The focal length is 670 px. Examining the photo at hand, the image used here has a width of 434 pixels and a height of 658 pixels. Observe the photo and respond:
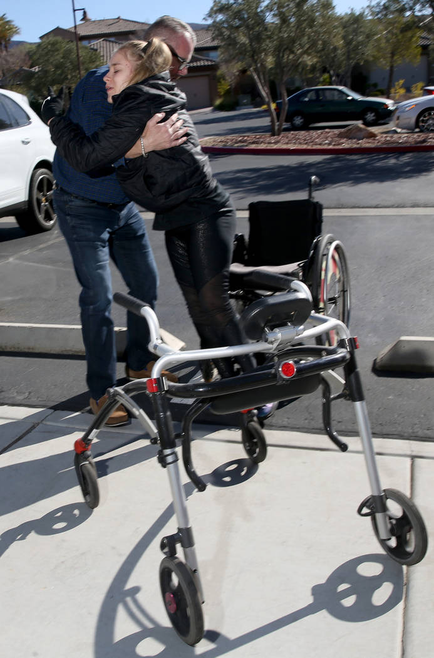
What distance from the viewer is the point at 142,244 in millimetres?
3855

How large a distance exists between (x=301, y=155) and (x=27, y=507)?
46.8ft

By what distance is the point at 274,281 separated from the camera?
8.18 feet

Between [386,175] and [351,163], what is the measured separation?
82.7 inches

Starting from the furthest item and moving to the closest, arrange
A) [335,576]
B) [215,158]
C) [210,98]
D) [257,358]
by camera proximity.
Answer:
[210,98], [215,158], [257,358], [335,576]

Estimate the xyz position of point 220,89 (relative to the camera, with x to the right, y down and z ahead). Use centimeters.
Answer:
(30, -1893, 5284)

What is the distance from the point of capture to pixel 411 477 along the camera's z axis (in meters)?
2.98

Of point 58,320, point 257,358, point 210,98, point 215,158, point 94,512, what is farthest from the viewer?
point 210,98

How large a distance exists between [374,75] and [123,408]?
51676 millimetres

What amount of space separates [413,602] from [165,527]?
104 centimetres

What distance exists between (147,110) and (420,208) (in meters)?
6.62

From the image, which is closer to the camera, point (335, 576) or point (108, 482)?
point (335, 576)

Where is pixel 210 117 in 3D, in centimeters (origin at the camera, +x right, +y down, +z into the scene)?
(-38, -1270, 4019)

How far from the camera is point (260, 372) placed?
2.16 metres

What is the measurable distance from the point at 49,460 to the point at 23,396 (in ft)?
2.94

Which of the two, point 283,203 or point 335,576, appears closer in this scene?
point 335,576

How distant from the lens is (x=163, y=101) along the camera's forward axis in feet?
9.05

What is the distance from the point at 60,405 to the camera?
4023 millimetres

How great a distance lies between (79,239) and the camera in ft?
11.4

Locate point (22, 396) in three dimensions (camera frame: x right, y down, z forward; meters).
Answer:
(-1.22, 0.42, 4.18)

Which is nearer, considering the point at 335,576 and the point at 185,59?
the point at 335,576

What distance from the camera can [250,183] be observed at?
12.3 metres

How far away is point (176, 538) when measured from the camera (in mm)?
2111
